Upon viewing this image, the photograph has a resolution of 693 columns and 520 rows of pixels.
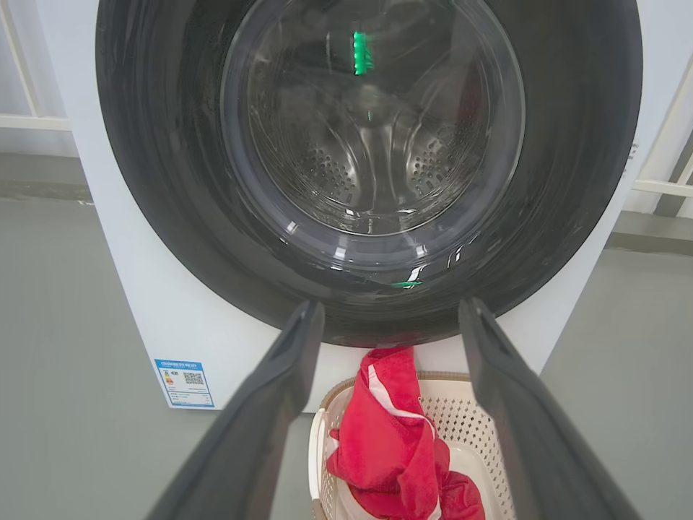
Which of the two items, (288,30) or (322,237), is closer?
(288,30)

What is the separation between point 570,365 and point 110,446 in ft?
2.818

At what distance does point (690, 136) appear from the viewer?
3.699 feet

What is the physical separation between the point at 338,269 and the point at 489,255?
177 millimetres

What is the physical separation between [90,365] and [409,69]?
0.749m

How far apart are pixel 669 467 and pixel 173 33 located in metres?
0.903

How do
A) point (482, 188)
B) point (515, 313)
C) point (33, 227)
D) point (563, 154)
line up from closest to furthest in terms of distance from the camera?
point (563, 154) → point (482, 188) → point (515, 313) → point (33, 227)

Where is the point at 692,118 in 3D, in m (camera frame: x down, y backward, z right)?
(-0.526, -1.092, 1.273)

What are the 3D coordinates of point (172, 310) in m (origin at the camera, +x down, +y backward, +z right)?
(0.066, -0.484, -0.223)

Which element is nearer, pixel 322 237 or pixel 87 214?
pixel 322 237

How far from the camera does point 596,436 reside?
566 mm

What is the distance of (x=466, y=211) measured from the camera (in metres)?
0.396

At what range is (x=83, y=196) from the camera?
1165 mm

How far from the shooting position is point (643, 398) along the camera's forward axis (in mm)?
637

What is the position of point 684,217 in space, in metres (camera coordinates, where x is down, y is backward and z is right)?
(-0.187, -1.327, 1.480)

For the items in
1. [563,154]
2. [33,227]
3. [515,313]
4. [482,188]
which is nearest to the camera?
[563,154]

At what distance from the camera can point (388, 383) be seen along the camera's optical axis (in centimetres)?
47.8

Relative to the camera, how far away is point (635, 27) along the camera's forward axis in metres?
0.239

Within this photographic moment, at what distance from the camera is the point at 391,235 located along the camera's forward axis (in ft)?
1.424

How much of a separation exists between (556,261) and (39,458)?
764 mm

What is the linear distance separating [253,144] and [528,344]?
17.71 inches

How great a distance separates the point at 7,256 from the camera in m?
0.968

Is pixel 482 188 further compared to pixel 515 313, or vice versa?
pixel 515 313
